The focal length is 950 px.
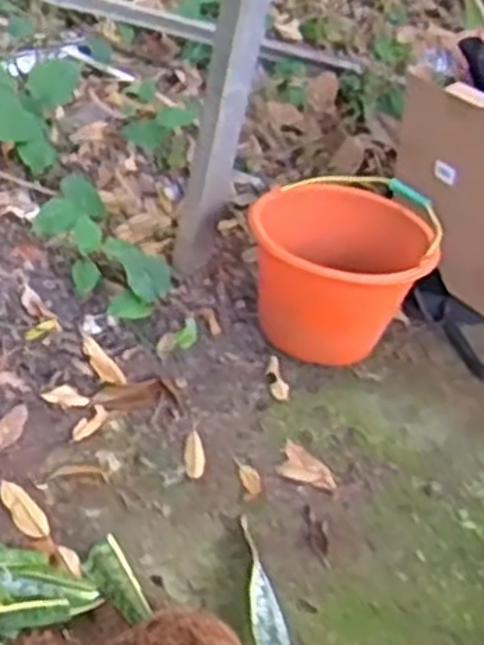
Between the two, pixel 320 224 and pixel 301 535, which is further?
pixel 320 224

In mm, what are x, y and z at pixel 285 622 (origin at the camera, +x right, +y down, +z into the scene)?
(44, 319, 1022)

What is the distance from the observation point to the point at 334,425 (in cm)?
131.9

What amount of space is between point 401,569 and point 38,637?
42.5 centimetres

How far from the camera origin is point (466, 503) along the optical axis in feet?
4.034

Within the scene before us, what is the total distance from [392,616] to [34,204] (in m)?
0.857

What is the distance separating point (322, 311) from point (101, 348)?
326 millimetres

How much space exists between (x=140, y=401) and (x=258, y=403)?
0.167m

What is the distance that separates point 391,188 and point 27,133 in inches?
23.39

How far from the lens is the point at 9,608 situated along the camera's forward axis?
39.15 inches

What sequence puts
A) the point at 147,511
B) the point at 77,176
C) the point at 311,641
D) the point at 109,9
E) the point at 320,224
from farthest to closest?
the point at 109,9 → the point at 77,176 → the point at 320,224 → the point at 147,511 → the point at 311,641

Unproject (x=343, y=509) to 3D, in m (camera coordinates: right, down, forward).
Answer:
(0.123, 0.231, 1.195)

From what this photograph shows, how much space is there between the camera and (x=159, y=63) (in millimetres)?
1938

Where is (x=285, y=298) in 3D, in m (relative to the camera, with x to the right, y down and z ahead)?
(0.062, -0.035, 1.414)

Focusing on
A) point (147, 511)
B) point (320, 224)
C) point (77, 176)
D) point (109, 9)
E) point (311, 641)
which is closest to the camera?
point (311, 641)

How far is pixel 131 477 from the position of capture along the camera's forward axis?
1184 mm

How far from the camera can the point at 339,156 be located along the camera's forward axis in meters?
1.835

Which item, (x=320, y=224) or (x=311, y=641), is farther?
(x=320, y=224)

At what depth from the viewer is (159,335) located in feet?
4.652

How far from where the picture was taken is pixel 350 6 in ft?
7.378

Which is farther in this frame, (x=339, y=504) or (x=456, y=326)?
(x=456, y=326)

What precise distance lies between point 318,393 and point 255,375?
9.3 centimetres

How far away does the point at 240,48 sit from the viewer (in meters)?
1.292
